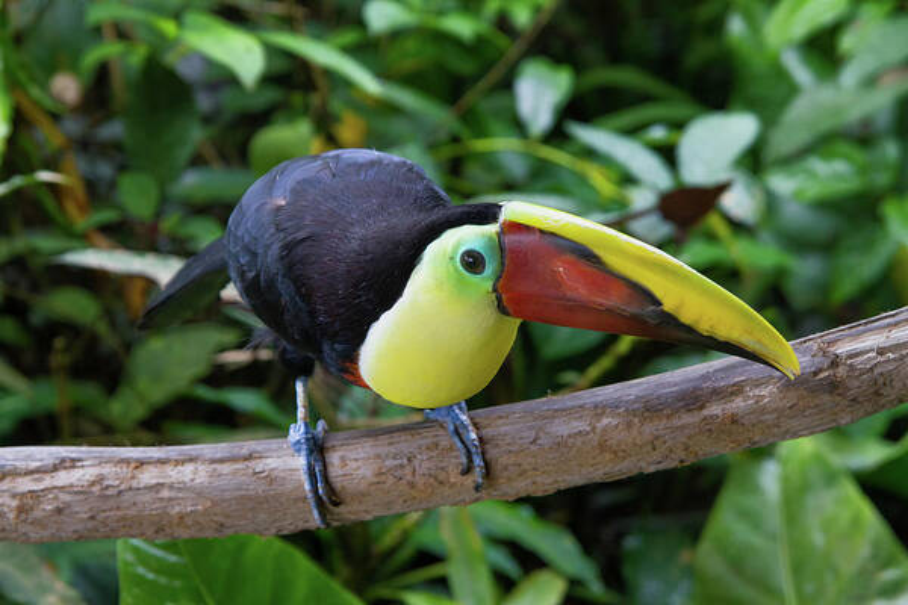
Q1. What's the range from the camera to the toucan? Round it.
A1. about 68 centimetres

